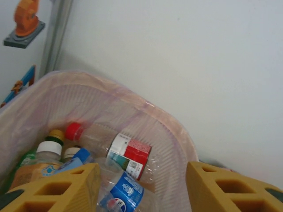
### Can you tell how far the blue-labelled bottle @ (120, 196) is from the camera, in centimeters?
Looks like 23.7 cm.

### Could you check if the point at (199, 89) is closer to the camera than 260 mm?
no

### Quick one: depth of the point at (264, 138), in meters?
It's about 0.634 m away.

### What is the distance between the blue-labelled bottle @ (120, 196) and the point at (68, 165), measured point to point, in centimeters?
Straight line: 8.2 cm.

